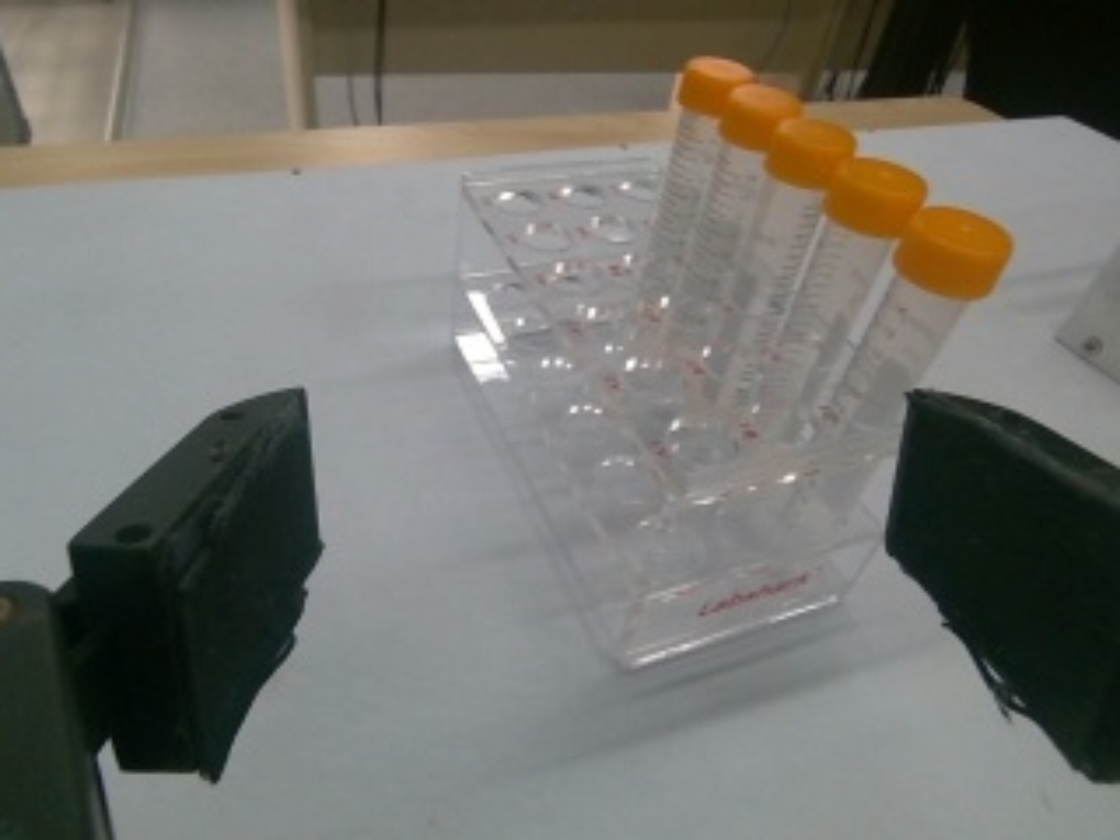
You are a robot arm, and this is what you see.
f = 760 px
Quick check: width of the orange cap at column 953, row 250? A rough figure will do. 2 centimetres
